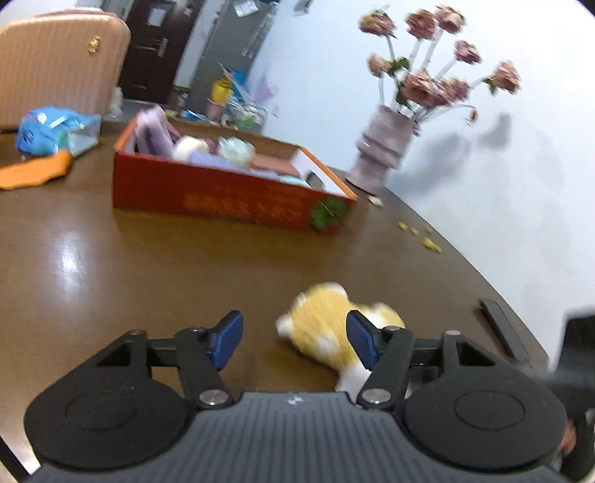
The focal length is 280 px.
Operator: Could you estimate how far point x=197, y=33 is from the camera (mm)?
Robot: 3207 millimetres
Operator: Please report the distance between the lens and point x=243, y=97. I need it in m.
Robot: 2.081 metres
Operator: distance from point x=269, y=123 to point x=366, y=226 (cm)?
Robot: 168.1 centimetres
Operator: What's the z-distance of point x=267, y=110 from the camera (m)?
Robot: 1.993 metres
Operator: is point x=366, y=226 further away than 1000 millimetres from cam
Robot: No
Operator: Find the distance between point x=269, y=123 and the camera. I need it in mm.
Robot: 1918 millimetres
